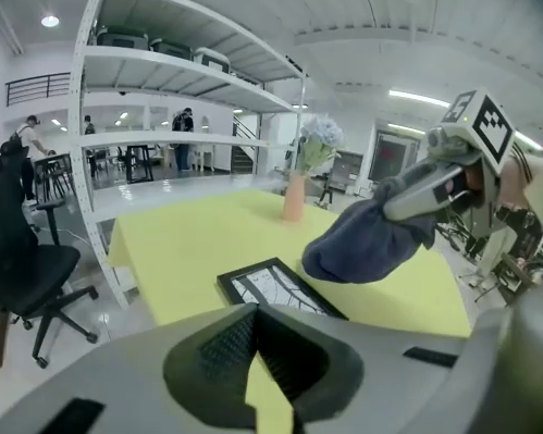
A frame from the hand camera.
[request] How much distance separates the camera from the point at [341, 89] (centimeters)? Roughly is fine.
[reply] ~339 cm.
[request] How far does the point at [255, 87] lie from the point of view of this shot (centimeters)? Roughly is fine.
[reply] ~110 cm.
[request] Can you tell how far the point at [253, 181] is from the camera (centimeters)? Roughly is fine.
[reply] ~180 cm.
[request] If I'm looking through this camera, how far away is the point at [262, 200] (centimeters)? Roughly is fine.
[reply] ~65 cm.
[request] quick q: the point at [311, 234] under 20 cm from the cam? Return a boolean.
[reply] False
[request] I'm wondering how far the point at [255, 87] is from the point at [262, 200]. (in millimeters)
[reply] ~1051 mm.
